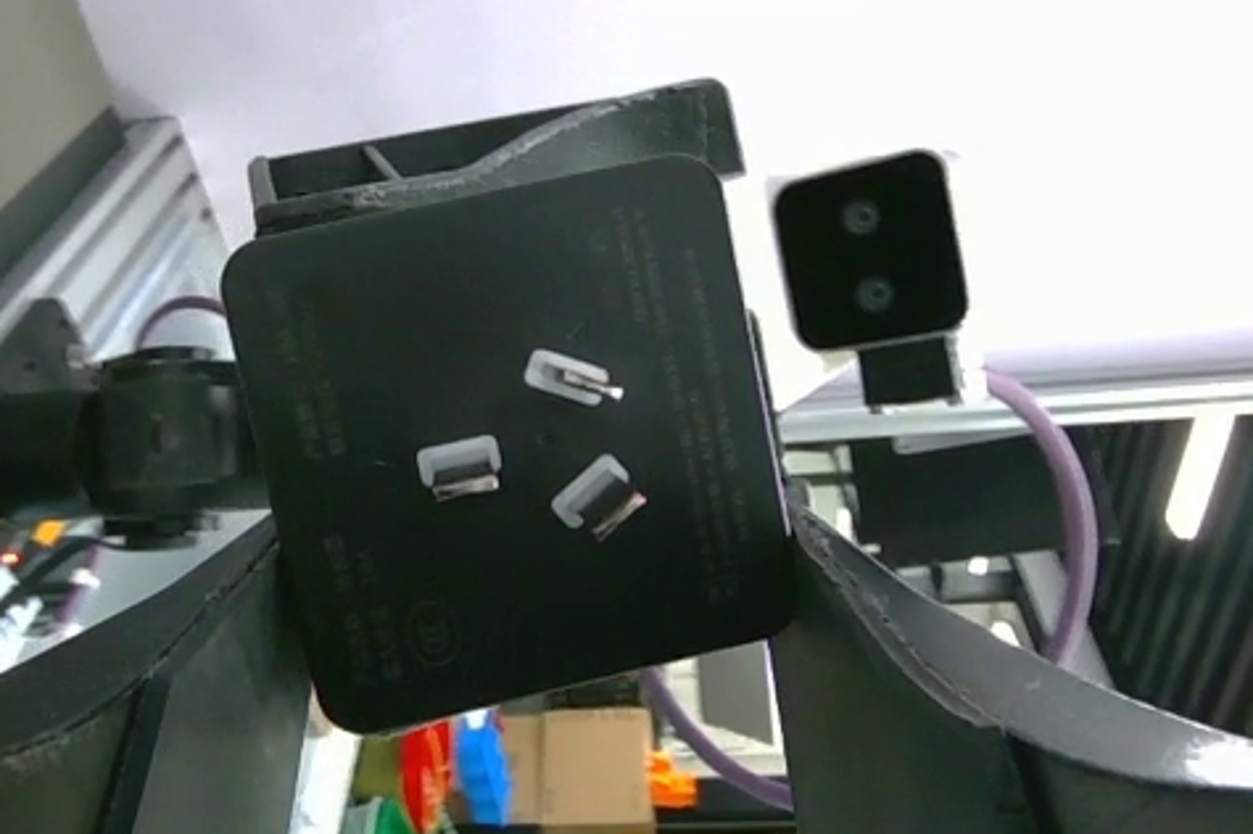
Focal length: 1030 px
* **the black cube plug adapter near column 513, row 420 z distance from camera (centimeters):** 12.1
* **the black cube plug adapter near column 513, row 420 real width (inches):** 2.3
